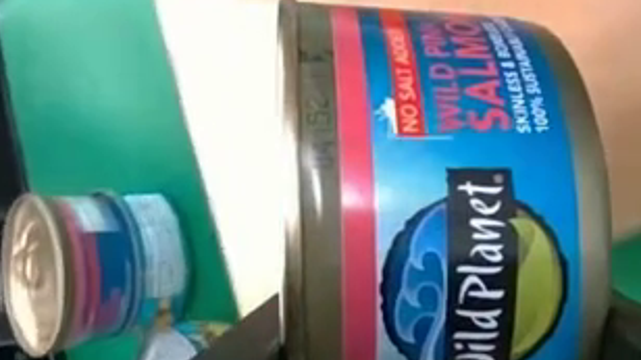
> Say how far the spot at pixel (215, 150) is from the salmon tin at (442, 240).
~0.216 meters
> Say how far the spot at pixel (506, 348) is from the spot at pixel (96, 21).
~0.487 meters
> Say how far the spot at pixel (533, 259) is from the spot at pixel (513, 134).
~0.016 meters
> Say how far the spot at pixel (269, 21) is from the spot at pixel (388, 250).
~0.201 meters
> How far is the salmon tin at (442, 240) from where the picture was taken?
~0.081 meters
> Does the spot at pixel (96, 21) appear closer to the camera than the spot at pixel (533, 259) in this picture?
No
> Is the spot at pixel (215, 150) more than 0.23 meters from where the picture was taken?
Yes
